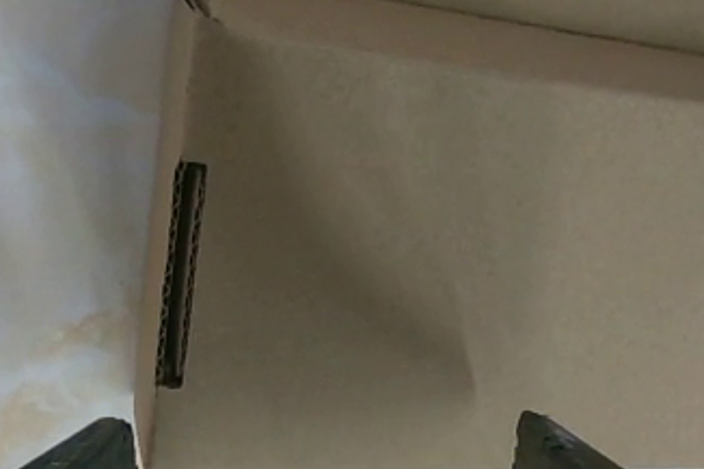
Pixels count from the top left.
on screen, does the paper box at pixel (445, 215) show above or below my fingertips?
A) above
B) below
A
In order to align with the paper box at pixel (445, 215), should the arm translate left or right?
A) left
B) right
B
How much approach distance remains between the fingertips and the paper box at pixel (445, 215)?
0.022 metres
